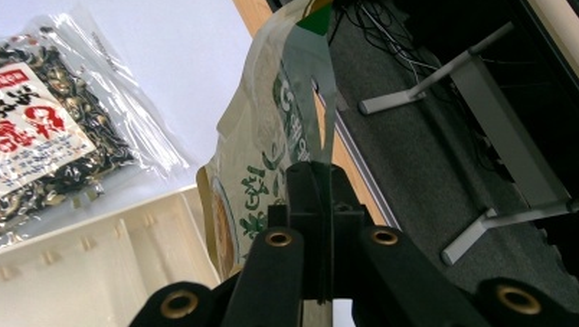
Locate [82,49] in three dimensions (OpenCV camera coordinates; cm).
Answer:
(-20.2, -11.1, 30.3)

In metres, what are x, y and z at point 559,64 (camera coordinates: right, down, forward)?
(0.678, -0.250, 0.791)

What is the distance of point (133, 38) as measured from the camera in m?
0.344

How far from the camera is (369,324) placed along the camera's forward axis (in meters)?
0.068

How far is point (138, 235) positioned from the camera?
0.898 ft

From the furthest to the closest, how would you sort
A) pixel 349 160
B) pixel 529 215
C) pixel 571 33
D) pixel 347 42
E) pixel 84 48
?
pixel 347 42
pixel 529 215
pixel 571 33
pixel 349 160
pixel 84 48

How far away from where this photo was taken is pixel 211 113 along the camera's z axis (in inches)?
14.07

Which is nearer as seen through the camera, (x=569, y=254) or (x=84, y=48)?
(x=84, y=48)

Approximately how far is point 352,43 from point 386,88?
29.7cm

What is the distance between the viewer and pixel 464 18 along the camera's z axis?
170.5cm

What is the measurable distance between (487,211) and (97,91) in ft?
6.096

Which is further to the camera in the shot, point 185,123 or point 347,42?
point 347,42

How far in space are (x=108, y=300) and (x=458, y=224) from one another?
64.35 inches

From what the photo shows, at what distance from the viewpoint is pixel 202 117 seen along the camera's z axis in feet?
1.150

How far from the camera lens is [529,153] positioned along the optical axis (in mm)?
1369

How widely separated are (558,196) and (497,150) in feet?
0.971

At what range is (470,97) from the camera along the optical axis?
58.05 inches

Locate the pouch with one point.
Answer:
(270, 166)
